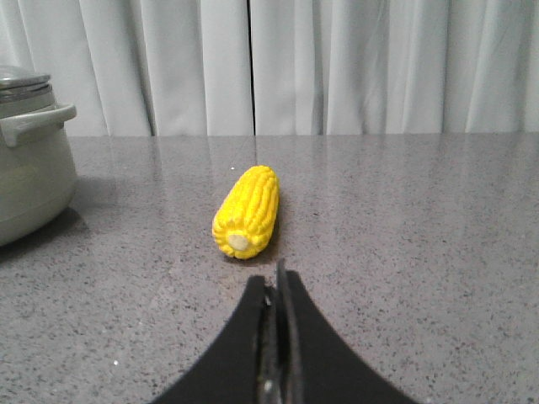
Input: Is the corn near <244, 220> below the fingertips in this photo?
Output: No.
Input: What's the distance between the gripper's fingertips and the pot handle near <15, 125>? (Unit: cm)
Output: 32.7 centimeters.
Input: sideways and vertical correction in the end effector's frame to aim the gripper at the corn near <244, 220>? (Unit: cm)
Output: Left by 2.3 centimeters and down by 7.1 centimeters.
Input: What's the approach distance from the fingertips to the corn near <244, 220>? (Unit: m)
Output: 0.214 meters.
